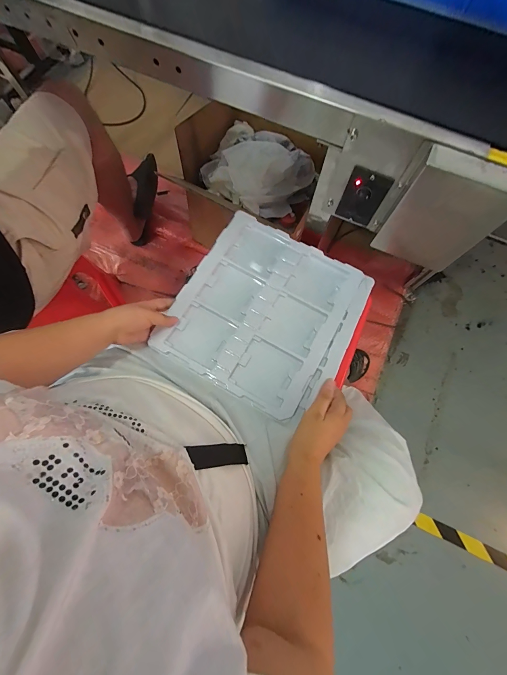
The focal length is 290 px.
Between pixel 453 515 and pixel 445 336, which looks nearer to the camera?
pixel 453 515

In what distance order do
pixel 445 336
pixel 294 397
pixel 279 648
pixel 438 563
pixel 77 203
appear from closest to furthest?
pixel 279 648 → pixel 294 397 → pixel 77 203 → pixel 438 563 → pixel 445 336

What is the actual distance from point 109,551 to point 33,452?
76 mm

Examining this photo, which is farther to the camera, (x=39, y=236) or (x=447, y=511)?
(x=447, y=511)

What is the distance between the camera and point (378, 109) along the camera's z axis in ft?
1.15

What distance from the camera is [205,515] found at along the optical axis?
244mm

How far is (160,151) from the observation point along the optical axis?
51.41 inches

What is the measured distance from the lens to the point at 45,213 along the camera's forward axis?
52.5 cm

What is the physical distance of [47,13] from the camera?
0.41m

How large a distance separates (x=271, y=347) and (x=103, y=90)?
1.66 metres

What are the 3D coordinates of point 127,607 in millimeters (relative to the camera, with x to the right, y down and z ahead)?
(-62, 132, 142)

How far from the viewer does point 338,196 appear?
466 millimetres

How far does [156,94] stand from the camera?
134.1 cm

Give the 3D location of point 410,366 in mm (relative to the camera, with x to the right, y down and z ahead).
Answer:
(556, 102, 1031)

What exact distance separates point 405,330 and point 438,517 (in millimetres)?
604

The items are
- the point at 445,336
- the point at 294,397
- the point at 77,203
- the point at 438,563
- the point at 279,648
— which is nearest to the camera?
the point at 279,648

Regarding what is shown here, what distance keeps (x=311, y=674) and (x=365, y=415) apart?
37.3 centimetres

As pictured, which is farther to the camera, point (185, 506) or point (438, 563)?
point (438, 563)

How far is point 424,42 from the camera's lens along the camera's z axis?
43.1cm

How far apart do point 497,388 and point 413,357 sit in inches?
12.20

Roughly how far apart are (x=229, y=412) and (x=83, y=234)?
47.5 centimetres

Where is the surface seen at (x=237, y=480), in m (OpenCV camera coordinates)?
(-0.019, 0.162, 0.329)

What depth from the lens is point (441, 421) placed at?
3.225ft
